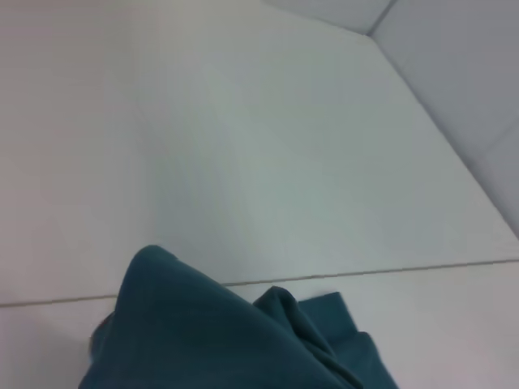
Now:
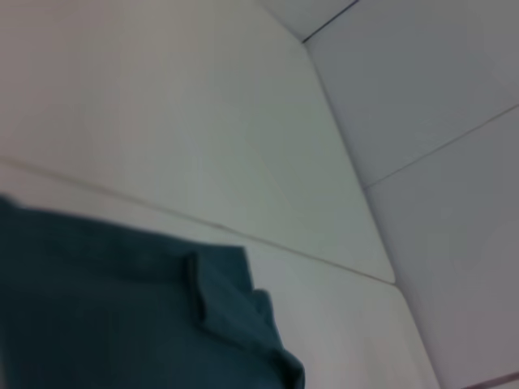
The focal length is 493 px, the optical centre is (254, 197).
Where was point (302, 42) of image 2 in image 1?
[367, 35]
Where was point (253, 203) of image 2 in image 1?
[342, 238]
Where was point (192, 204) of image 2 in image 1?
[281, 265]
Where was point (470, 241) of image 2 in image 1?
out of view
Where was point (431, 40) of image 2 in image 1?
out of view
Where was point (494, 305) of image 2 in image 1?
out of view
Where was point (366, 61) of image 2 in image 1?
[435, 34]
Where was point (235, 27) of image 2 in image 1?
[290, 59]
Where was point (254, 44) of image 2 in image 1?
[313, 66]
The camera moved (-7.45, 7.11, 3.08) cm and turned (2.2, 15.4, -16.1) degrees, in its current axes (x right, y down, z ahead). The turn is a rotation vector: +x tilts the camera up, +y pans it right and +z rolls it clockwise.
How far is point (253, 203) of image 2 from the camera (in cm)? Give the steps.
Same point in image 1: (342, 238)
Lens distortion: small
Without the rotation = (342, 238) rotated by (-2.2, -15.4, 16.1) degrees = (193, 261)
Parallax in x = 193 - 253 = -60 px
Pixels from centre = 193 - 254 = -61 px
Depth = (focal length * move right - pixels from centre * move ahead) / parallax = (493 * (-7.45) - (-61) * 3.08) / (-60) = (-3672.85 - (-187.88)) / (-60) = -3484.97 / (-60) = 58.1 cm
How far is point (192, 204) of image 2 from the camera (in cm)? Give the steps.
Same point in image 1: (281, 265)
Lens distortion: small
Without the rotation = (281, 265) rotated by (-2.2, -15.4, 16.1) degrees = (125, 272)
Parallax in y = 272 - 204 = 68 px
Pixels from centre = 272 - 197 = 75 px
Depth = (focal length * move down - pixels from centre * move ahead) / parallax = (493 * 7.11 - 75 * 3.08) / 68 = (3505.23 - 231) / 68 = 3274.23 / 68 = 48.2 cm
